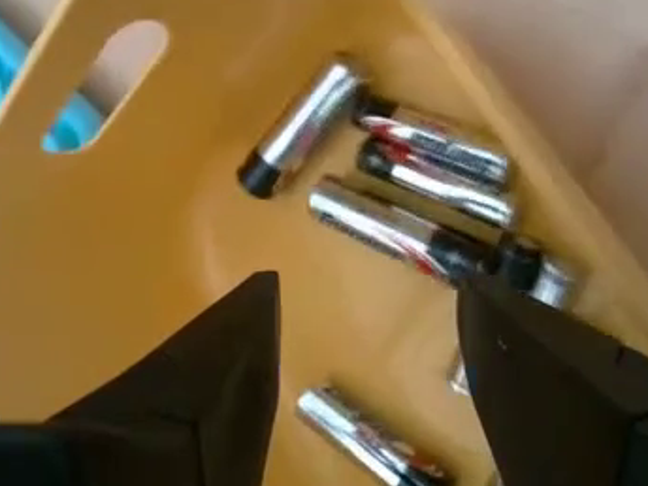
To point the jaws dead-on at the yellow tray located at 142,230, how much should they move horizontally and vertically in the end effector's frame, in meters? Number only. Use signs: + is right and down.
(-0.067, 0.023)
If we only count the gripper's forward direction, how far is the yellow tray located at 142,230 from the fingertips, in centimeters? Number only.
8.8
